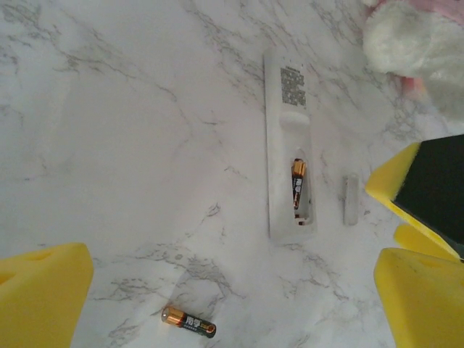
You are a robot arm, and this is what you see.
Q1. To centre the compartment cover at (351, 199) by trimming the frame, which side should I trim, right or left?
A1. Left

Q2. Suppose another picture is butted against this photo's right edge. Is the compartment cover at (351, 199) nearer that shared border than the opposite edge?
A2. Yes

